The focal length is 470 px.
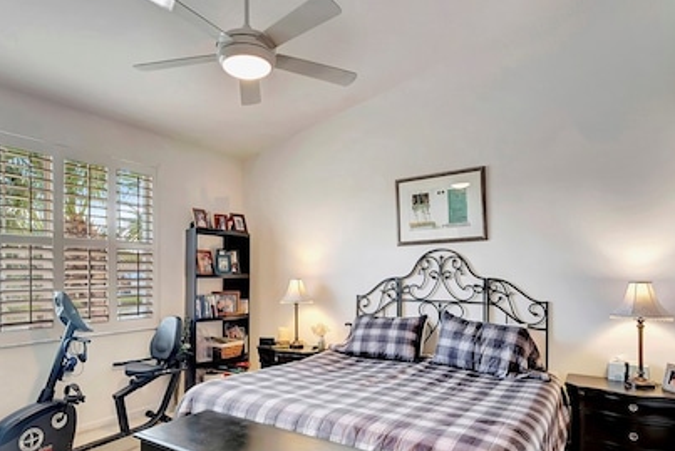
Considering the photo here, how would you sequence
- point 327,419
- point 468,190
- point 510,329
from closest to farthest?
point 327,419 → point 510,329 → point 468,190

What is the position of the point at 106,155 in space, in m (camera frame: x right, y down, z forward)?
(-2.01, -0.59, 4.07)

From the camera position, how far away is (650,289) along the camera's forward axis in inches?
125

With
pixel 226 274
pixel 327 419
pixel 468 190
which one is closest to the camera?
pixel 327 419

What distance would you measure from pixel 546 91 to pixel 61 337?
427cm

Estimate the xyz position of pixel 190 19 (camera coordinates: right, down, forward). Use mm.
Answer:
(-688, -939, 2268)

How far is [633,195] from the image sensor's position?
11.4ft

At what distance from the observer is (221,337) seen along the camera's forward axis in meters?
4.86

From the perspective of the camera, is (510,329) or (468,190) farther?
(468,190)

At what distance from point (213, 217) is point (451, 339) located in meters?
2.78

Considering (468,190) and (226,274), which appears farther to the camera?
(226,274)

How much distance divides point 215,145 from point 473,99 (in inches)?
101

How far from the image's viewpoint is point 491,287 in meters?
3.89

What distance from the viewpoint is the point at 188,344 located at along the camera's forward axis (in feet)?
14.4

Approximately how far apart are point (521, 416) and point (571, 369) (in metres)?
1.52

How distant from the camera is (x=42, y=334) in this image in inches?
136

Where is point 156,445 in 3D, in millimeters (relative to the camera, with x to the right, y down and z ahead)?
(-835, 1012, 2029)

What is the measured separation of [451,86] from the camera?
14.0ft

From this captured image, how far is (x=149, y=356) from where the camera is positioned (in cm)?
419

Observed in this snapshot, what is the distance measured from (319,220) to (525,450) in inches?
127

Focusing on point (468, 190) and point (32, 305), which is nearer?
point (32, 305)

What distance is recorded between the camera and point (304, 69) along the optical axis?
2640 millimetres

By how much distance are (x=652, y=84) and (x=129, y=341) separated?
4.56 metres
